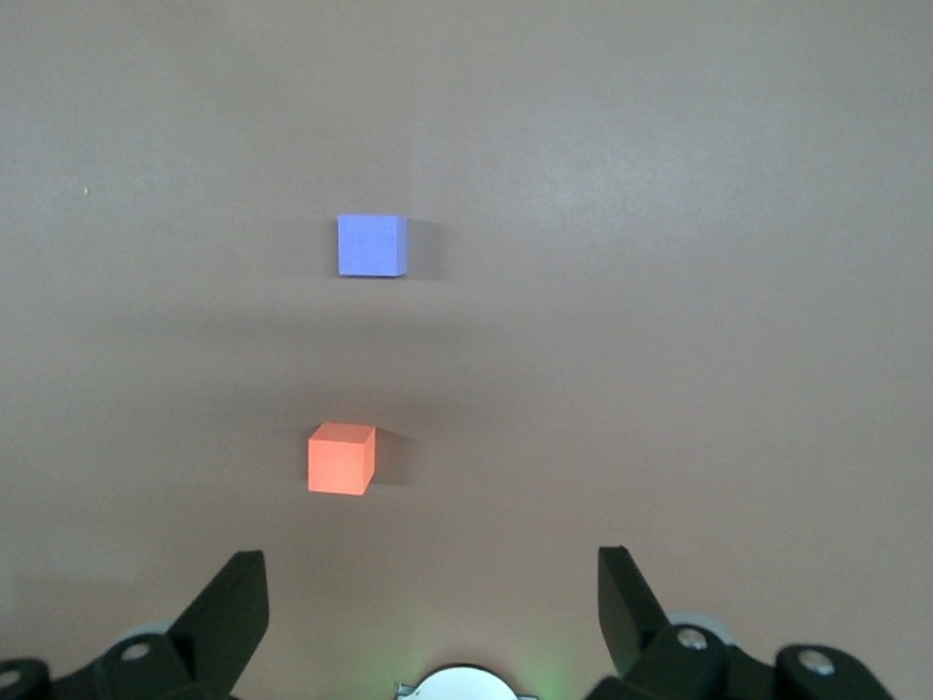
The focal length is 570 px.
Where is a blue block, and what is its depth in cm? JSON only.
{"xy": [371, 239], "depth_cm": 55.7}
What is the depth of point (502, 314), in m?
0.63
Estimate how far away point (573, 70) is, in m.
0.57
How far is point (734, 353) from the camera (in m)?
0.62
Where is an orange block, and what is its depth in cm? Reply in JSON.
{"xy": [341, 448], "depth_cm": 61.2}
